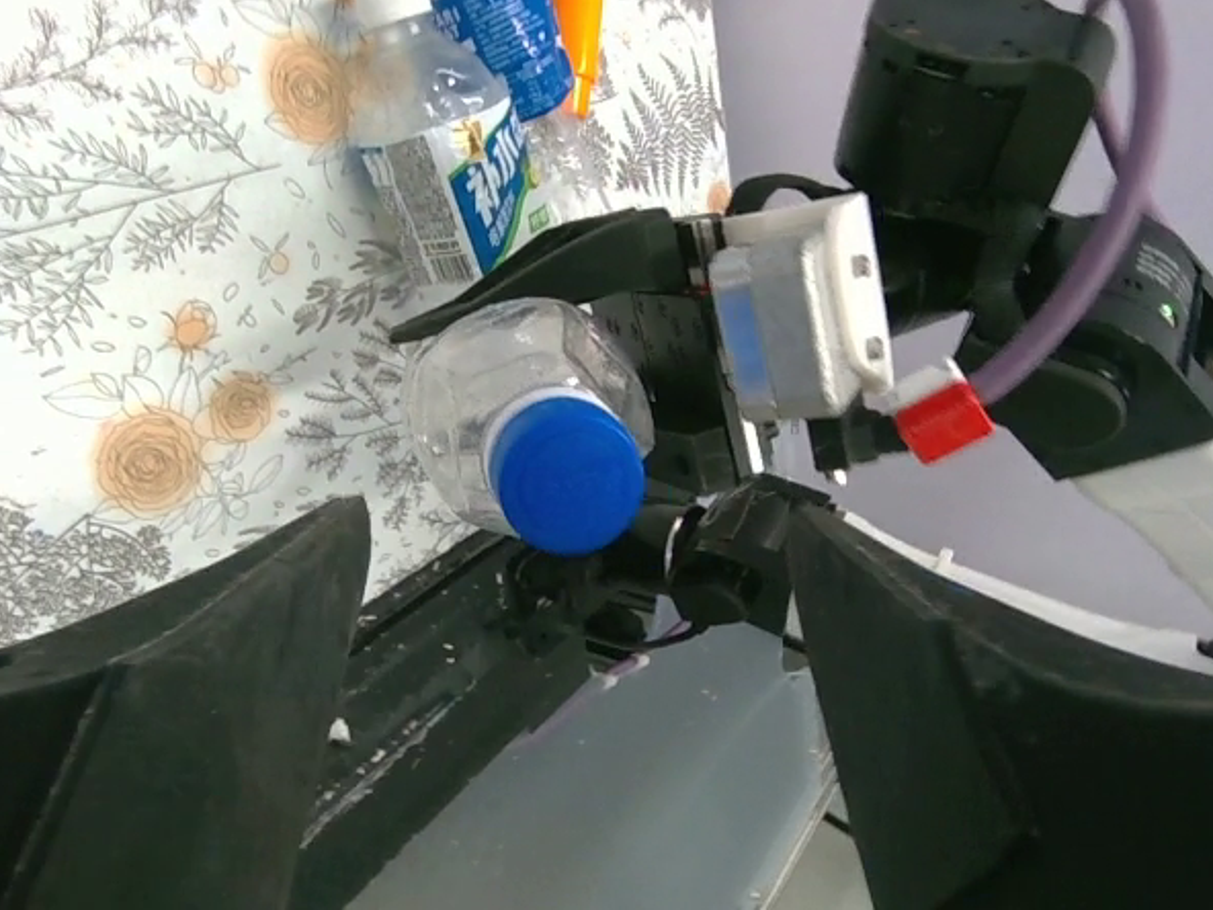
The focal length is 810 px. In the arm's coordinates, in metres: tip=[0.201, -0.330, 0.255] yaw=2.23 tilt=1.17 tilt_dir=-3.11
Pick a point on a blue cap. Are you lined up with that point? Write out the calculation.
Blue cap: pixel (564, 460)
Where the gripper would land if lowered straight down: (543, 518)
Offset right in the picture ≈ 0.003 m
Offset up in the picture ≈ 0.012 m
Picture right, in the arm's axes = (cos(yaw), sin(yaw)) = (cos(2.23), sin(2.23)) = (-0.612, 0.790)
Picture up, in the arm's axes = (-sin(yaw), cos(yaw)) = (-0.790, -0.612)
Move = offset right · picture right + offset up · picture up = 0.003 · (-0.612, 0.790) + 0.012 · (-0.790, -0.612) = (-0.011, -0.005) m
New position = tip + move = (0.201, -0.330) + (-0.011, -0.005) = (0.190, -0.335) m
Length of the move = √((-0.011)² + (-0.005)²) = 0.012 m
Lined up (within 0.02 m)? 0.012 < 0.02, so yes
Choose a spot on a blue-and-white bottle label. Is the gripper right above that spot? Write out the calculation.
Blue-and-white bottle label: pixel (505, 17)
Where the gripper would land if lowered straight down: (543, 518)
Offset right in the picture ≈ 0.156 m (measured parallel to the ground, though from here the point appears left of the landing spot)
Offset up in the picture ≈ 0.194 m
Picture right, in the arm's axes = (cos(yaw), sin(yaw)) = (cos(2.23), sin(2.23)) = (-0.612, 0.790)
Picture up, in the arm's axes = (-sin(yaw), cos(yaw)) = (-0.790, -0.612)
Move = offset right · picture right + offset up · picture up = 0.156 · (-0.612, 0.790) + 0.194 · (-0.790, -0.612) = (-0.249, 0.005) m
New position = tip + move = (0.201, -0.330) + (-0.249, 0.005) = (-0.048, -0.325) m
Length of the move = √((-0.249)² + 0.005²) = 0.249 m
Lined up (within 0.02 m)? 0.249 ≥ 0.02, so no
